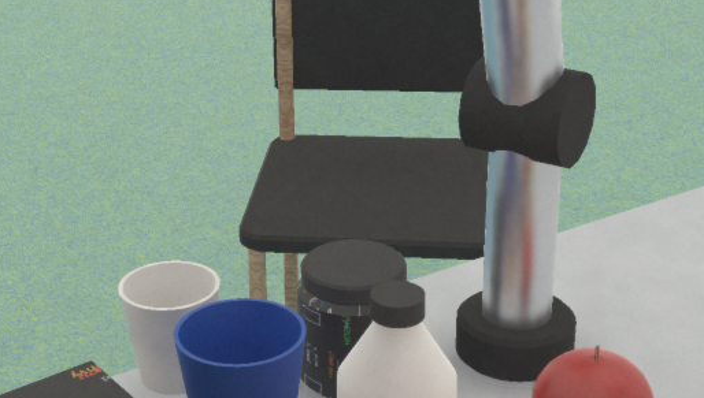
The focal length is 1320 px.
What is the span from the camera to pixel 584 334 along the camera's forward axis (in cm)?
101.4

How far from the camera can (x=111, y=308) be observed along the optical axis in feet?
9.000

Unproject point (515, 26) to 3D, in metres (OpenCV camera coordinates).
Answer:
(0.103, -0.109, 0.838)

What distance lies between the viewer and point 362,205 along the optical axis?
2.124 metres

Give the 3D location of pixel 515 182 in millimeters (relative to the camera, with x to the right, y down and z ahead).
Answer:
(111, -11, 905)

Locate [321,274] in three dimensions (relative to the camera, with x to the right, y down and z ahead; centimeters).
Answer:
(-2.1, 5.2, 90.5)

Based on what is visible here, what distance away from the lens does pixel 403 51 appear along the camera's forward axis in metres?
2.298

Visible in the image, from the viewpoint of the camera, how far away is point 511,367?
3.102ft

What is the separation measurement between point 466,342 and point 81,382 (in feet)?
0.925

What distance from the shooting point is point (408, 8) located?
89.16 inches

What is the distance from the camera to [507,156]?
2.952 feet

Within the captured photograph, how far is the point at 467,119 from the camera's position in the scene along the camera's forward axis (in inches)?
35.25

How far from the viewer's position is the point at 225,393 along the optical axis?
0.803 metres
